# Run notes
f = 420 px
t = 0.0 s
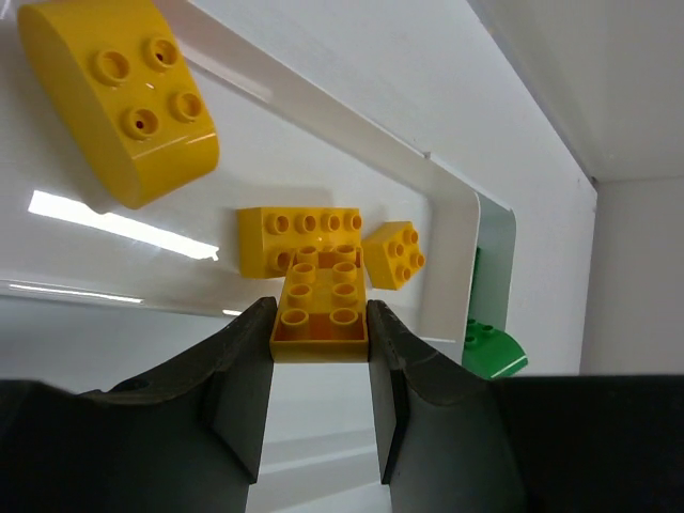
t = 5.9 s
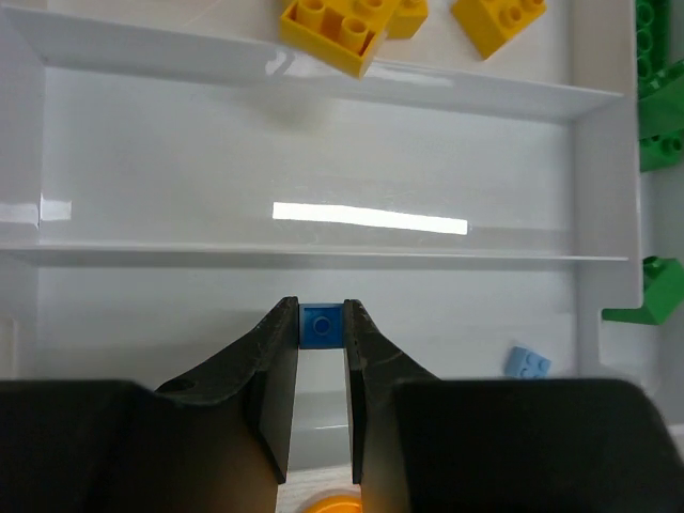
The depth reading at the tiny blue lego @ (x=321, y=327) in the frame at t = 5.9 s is 5.7 in.
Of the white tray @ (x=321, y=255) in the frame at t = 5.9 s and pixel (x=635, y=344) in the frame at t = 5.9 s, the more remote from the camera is pixel (x=635, y=344) in the frame at t = 5.9 s.
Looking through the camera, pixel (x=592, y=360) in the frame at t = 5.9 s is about 8.6 in away.
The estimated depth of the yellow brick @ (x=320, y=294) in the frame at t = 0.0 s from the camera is 6.0 in.
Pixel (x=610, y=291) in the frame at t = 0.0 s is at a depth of 26.6 in.
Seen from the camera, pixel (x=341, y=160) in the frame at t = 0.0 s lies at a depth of 9.4 in.
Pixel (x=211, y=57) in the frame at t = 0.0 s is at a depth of 6.6 in.
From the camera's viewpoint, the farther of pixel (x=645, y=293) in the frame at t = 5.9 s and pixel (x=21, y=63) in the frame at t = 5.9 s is pixel (x=645, y=293) in the frame at t = 5.9 s.
